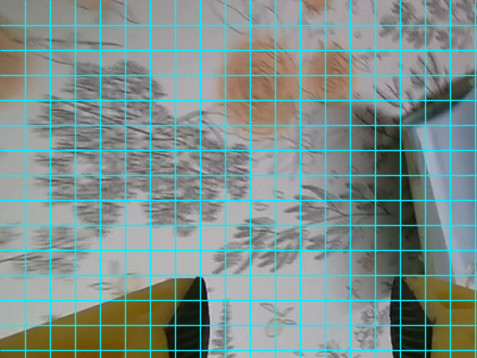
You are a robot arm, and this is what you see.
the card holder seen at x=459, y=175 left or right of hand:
right
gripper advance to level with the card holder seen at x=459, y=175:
0.176 metres
